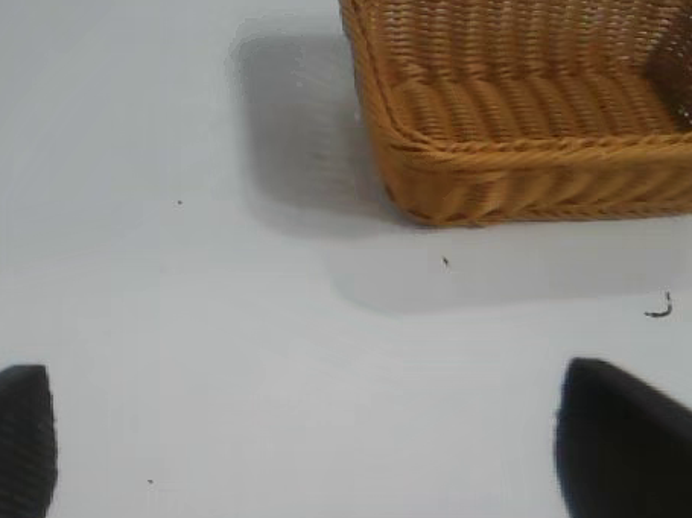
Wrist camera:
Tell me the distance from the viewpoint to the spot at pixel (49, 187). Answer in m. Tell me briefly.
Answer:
The range from the camera to the spot at pixel (49, 187) is 0.475 m.
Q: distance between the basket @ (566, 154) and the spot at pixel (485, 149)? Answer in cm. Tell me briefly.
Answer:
The distance from the basket @ (566, 154) to the spot at pixel (485, 149) is 4.1 cm.
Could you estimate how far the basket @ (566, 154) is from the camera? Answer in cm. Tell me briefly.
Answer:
The depth of the basket @ (566, 154) is 40.3 cm.
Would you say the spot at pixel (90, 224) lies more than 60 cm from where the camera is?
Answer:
No.
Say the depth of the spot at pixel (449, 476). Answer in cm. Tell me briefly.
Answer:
From where the picture was taken, the spot at pixel (449, 476) is about 38.6 cm away.
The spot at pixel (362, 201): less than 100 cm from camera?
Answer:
Yes.
